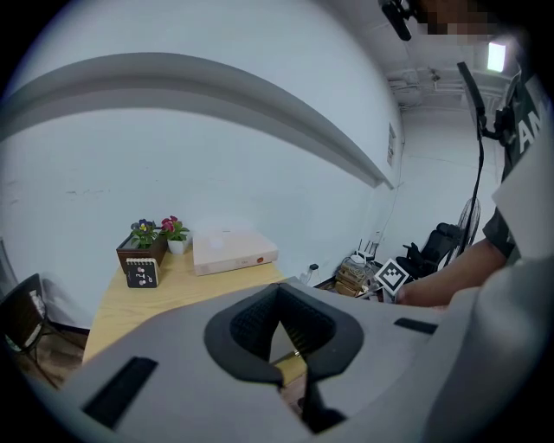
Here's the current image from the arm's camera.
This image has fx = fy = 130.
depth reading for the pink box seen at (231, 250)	47 centimeters.
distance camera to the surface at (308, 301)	8 centimeters.
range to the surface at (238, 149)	56 centimeters.
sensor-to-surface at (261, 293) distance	9 centimeters.
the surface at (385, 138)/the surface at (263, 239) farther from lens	The surface at (385, 138).
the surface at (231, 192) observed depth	60 centimeters.
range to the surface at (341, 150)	95 centimeters.
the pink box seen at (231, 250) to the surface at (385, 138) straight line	190 centimeters.
